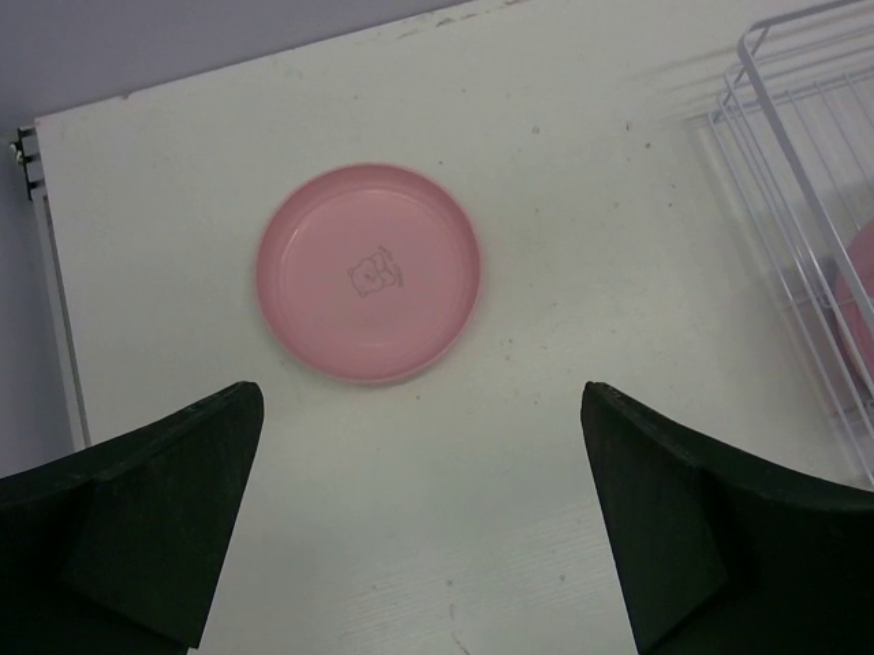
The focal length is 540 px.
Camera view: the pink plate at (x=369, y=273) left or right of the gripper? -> Left.
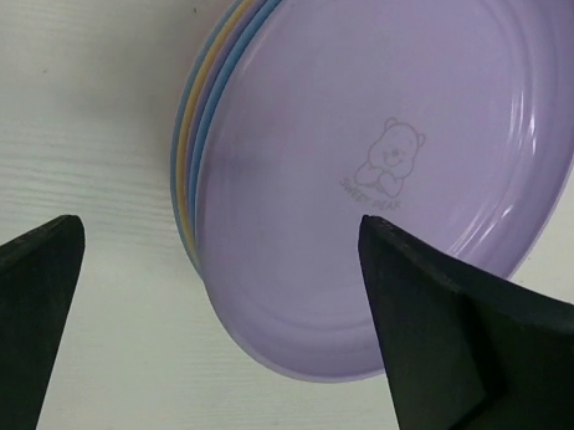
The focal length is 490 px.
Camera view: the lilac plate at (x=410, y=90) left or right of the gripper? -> Right.
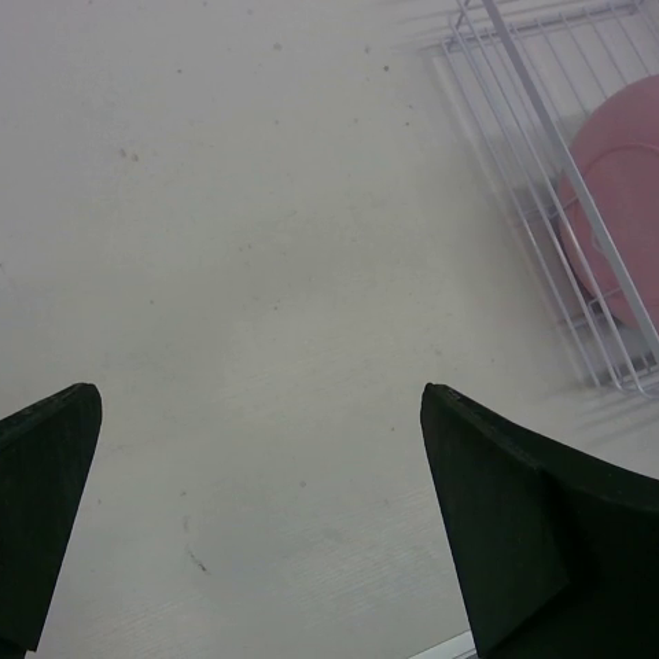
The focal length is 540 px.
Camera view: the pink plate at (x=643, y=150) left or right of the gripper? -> Right.
